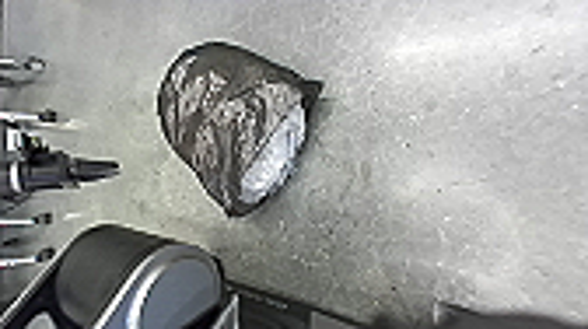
Prompt: Looking at the dark bag, how wide is it (meters)? No need to be exact. Reply in plain English.
Response: It measures about 0.32 meters.

Prompt: depth of the dark bag
Answer in meters. No need to be exact. Reply in plain English.
Response: That's 0.61 meters.

